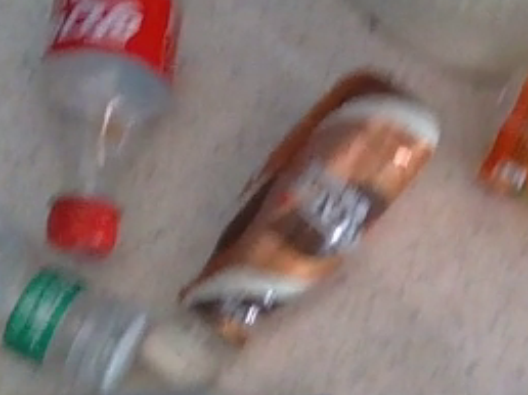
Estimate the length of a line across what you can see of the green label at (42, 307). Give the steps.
Real size ≈ 3.6 cm
Endpoints: (16, 353), (62, 273)
Size in pixels = √((62 - 16)² + (353 - 273)²) = 92 px
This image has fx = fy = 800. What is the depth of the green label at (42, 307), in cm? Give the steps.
Distance from the camera = focal length × real size / size in pixels = 800 × 3.6 / 92 = 31.3 cm
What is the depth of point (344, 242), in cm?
34.8
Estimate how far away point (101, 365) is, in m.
0.317
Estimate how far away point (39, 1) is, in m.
0.426
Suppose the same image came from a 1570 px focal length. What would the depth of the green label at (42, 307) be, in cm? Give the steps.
Distance from the camera = focal length × real size / size in pixels = 1570 × 3.6 / 92 = 61.4 cm
